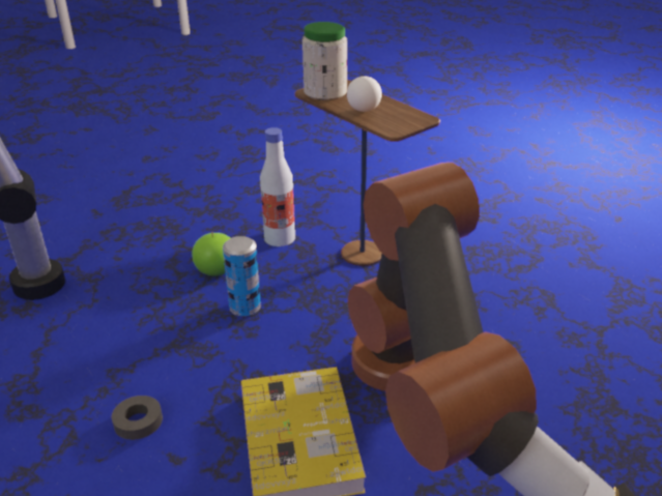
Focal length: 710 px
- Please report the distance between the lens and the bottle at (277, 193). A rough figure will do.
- 1.3 m
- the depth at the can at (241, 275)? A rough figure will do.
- 1.2 m
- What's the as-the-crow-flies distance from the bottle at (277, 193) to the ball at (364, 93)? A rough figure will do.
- 0.3 m
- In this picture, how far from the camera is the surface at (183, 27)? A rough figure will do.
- 2.5 m
